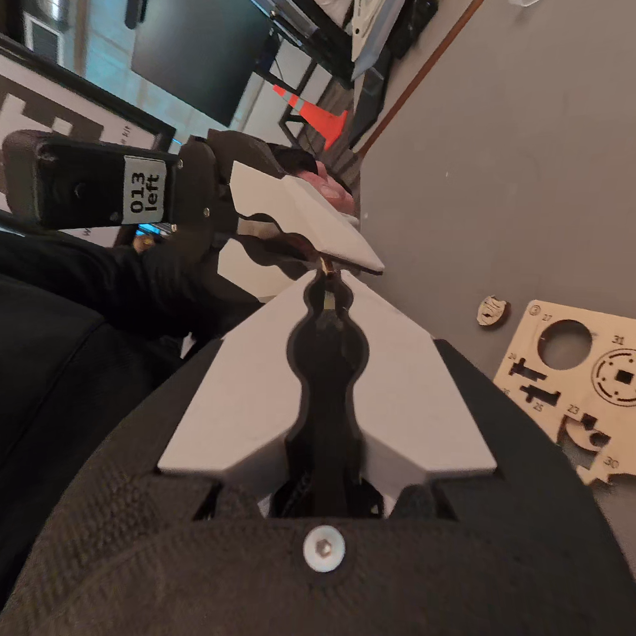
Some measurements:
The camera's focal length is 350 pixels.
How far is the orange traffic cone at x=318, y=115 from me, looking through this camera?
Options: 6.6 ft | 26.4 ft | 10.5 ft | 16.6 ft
10.5 ft
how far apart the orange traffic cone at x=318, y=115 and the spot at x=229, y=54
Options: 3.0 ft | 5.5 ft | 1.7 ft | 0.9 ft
3.0 ft
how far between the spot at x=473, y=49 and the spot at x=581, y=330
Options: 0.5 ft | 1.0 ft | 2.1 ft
1.0 ft
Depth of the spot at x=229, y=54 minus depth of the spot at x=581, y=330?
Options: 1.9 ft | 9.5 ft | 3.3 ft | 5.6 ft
9.5 ft
